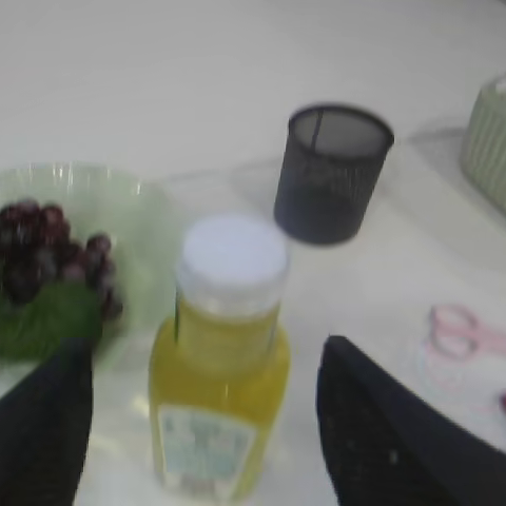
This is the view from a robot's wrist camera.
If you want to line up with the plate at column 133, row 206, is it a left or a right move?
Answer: left
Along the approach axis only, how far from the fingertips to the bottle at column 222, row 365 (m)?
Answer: 0.066
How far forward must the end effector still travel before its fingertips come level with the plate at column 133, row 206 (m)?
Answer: 0.312
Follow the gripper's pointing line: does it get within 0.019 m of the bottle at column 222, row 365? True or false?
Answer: False
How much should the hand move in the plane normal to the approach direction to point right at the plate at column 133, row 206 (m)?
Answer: 0.056 left and 0.059 down
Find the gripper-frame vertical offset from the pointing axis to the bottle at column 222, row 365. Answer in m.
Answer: 0.044 down
